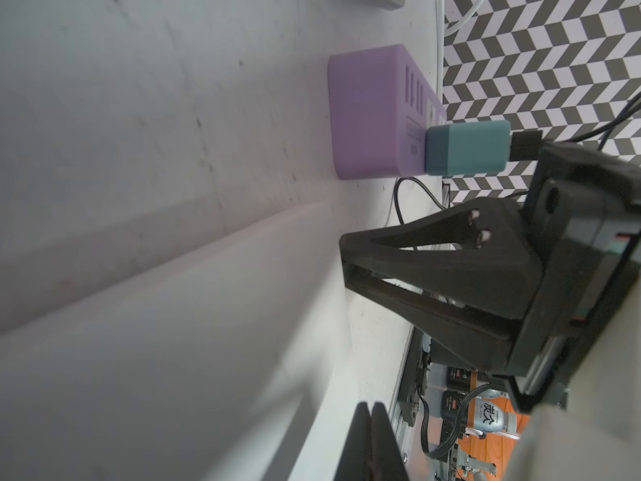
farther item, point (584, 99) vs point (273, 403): point (584, 99)
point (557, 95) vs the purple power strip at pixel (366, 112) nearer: the purple power strip at pixel (366, 112)
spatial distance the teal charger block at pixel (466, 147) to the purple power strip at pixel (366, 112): 3 inches
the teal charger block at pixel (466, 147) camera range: 6 inches
